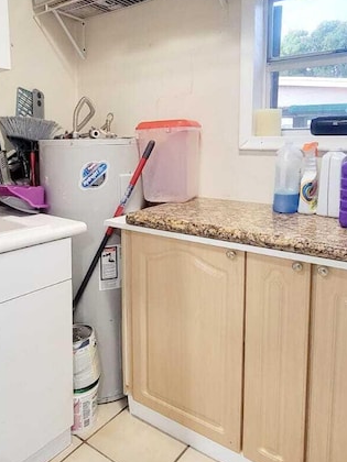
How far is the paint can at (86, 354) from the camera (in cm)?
151.2
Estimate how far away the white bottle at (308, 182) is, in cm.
141.1
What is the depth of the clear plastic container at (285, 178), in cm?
146.2
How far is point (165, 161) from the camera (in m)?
1.755
